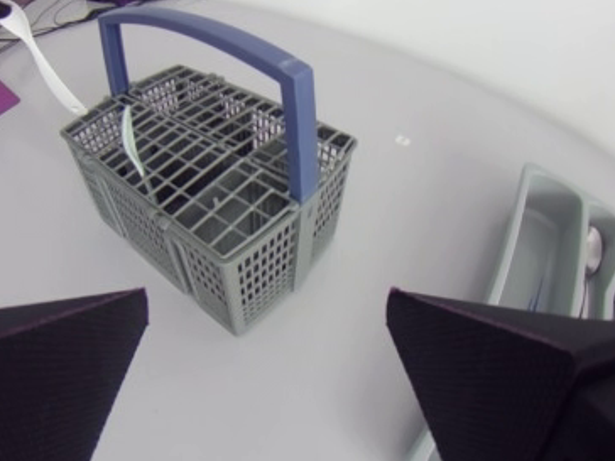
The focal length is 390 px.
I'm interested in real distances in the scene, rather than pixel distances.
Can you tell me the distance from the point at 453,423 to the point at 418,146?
45.4 cm

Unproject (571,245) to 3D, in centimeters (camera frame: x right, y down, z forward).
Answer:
(28.1, 2.2, 33.8)

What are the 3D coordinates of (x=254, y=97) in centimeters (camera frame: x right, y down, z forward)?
(-4.5, -11.6, 32.0)

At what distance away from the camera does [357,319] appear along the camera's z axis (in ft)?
1.065

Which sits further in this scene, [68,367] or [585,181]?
[585,181]

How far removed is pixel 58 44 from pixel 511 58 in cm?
96.1

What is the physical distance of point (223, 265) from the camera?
8.50 inches

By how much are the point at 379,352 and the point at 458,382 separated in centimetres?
24.7

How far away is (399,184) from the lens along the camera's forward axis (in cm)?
43.4

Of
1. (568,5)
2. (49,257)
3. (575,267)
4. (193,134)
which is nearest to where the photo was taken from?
(193,134)

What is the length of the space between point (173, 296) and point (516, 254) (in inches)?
13.86

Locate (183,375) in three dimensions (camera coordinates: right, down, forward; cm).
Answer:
(-9.6, 11.8, 28.2)

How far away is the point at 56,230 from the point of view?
359 mm

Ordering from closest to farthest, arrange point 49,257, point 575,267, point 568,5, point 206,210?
point 206,210
point 575,267
point 49,257
point 568,5

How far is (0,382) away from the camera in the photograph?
0.041 m

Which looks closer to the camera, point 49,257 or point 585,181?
point 49,257

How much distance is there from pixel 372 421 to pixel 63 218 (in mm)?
374

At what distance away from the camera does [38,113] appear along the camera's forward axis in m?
0.497

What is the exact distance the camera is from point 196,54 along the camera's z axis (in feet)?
2.048

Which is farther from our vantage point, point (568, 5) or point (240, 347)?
point (568, 5)

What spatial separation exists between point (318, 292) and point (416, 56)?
549 mm

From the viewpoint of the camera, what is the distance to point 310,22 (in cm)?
74.7

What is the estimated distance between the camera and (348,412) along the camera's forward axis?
27.3 centimetres
